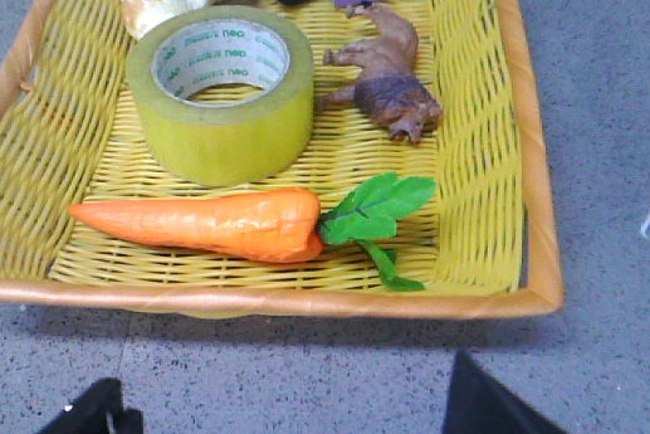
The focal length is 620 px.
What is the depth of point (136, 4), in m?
0.417
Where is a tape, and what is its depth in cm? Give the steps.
Pixel: (206, 142)
Edges: (133, 95), (312, 95)
Size in the image = 312 - 133 = 179 px
Physical size ≈ 10.2 cm
Distance = focal length × physical size / size in the image = 620 × 10.2 / 179 = 35.3 cm
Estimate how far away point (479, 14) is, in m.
0.380
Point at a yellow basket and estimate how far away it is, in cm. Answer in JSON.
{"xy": [55, 137], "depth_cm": 37.0}
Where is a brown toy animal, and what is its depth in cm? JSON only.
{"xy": [387, 92], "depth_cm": 37.5}
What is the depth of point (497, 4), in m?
0.367
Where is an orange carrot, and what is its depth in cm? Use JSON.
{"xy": [257, 225], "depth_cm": 30.9}
